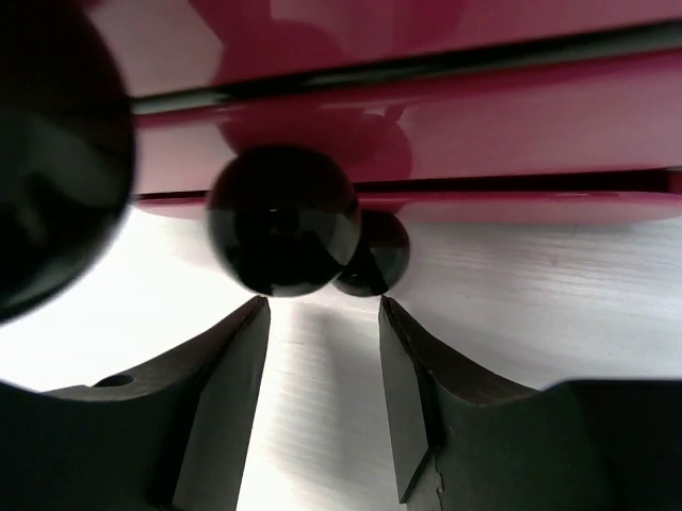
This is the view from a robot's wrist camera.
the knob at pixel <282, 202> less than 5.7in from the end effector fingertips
yes
